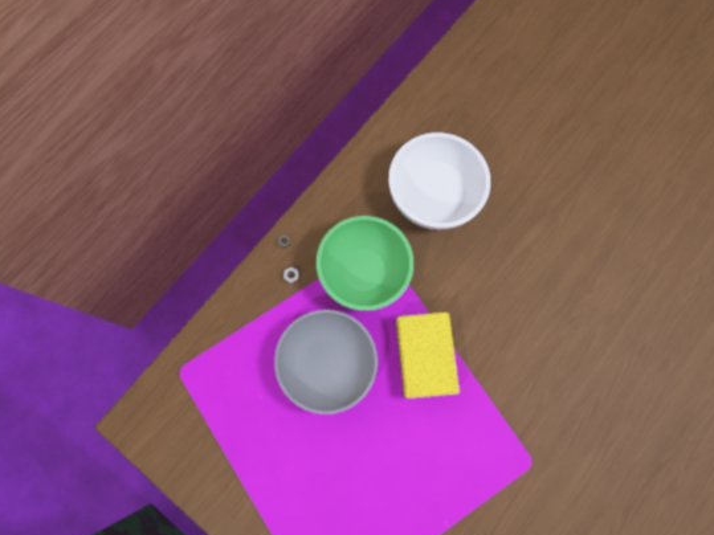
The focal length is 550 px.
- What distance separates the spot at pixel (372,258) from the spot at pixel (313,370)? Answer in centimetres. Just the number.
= 14.8
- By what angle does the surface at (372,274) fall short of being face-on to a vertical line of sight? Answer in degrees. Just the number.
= 0
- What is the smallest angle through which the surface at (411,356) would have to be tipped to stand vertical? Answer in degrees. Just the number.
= 89
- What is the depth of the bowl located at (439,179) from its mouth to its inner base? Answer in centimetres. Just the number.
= 3.6
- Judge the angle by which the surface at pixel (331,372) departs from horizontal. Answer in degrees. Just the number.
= 0
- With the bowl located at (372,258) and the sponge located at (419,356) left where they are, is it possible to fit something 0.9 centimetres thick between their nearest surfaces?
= Yes
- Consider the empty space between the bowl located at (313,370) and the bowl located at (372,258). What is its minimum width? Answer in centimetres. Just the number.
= 0.7
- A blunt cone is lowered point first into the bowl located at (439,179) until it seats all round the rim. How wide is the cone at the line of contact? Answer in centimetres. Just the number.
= 10.8
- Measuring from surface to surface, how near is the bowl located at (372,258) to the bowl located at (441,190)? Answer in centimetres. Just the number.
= 2.0
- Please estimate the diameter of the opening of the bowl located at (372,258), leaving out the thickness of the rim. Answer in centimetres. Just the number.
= 10.0
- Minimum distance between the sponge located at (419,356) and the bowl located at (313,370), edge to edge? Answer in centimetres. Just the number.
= 2.8
